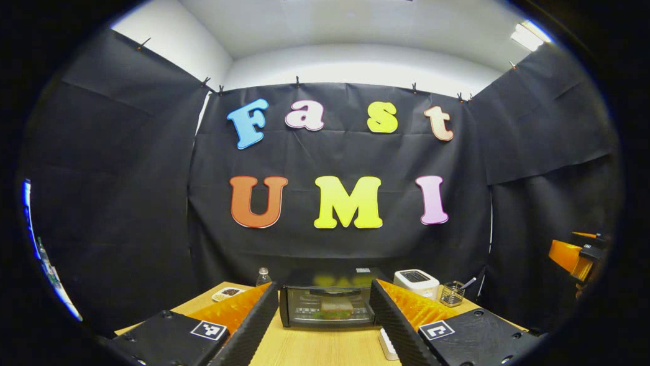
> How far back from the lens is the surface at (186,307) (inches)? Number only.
16.6
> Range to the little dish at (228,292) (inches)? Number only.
24.1
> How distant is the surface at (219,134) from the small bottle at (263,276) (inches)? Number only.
35.3
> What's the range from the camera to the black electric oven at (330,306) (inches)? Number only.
17.5
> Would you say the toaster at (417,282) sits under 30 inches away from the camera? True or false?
True.
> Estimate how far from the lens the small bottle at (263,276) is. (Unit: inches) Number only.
20.5
